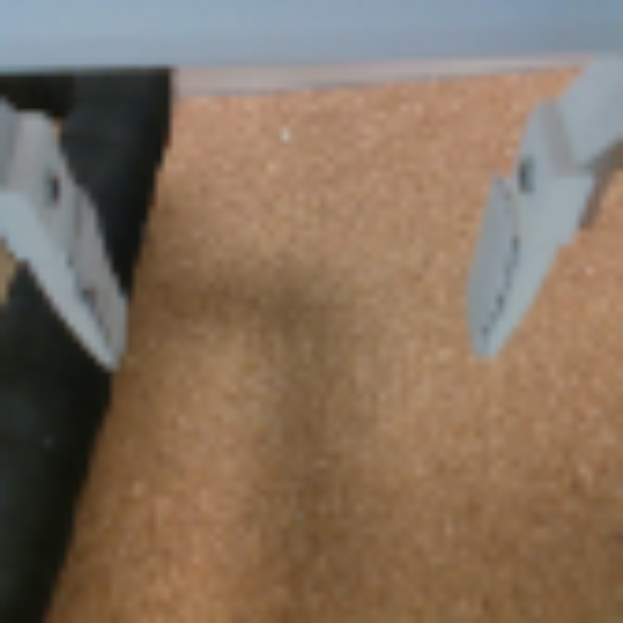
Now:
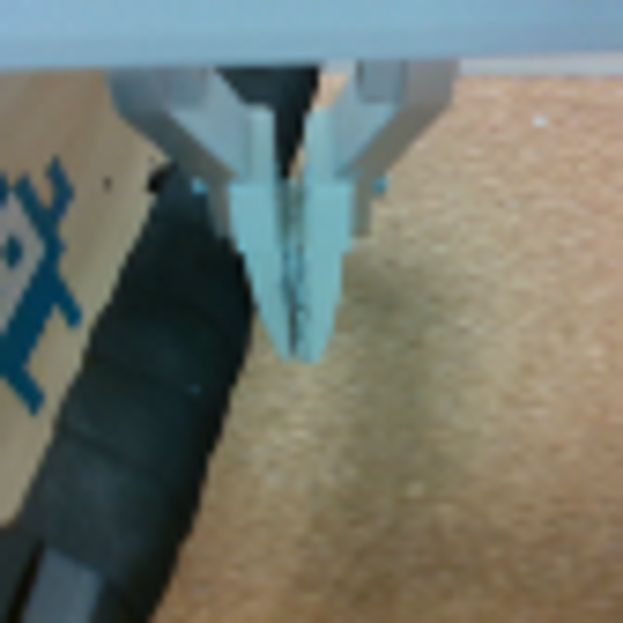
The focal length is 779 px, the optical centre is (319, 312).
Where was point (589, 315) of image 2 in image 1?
[310, 310]
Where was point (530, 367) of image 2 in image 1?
[256, 362]
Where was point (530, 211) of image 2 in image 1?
[270, 219]
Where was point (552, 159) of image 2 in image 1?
[294, 169]
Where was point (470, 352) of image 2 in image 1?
[207, 354]
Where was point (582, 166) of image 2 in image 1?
[318, 174]
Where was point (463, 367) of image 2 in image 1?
[199, 368]
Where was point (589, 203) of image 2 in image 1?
[321, 208]
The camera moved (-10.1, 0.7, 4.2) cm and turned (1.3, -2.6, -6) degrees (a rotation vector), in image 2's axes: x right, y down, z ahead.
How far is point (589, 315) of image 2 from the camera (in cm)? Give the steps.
Match in image 1: (310, 310)
Lens distortion: small
With the camera's turn undone = (310, 310) rotated by (-1.3, 2.6, 6) degrees = (345, 329)
Parallax in x = 345 - 589 = -244 px
Pixels from centre = 345 - 319 = 26 px
Depth = (focal length · move right - pixels from centre · move ahead) / parallax = (779 · (-10.1) - 26 · 4.2) / (-244) = (-7867.9 - 109.2) / (-244) = -7977.1 / (-244) = 32.7 cm
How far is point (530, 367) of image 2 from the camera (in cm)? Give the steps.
Match in image 1: (256, 362)
Lens distortion: small
With the camera's turn undone = (256, 362) rotated by (-1.3, 2.6, 6) degrees = (286, 375)
Parallax in x = 286 - 530 = -244 px
Pixels from centre = 286 - 319 = -33 px
Depth = (focal length · move right - pixels from centre · move ahead) / parallax = (779 · (-10.1) - (-33) · 4.2) / (-244) = (-7867.9 - (-138.6)) / (-244) = -7729.3 / (-244) = 31.7 cm
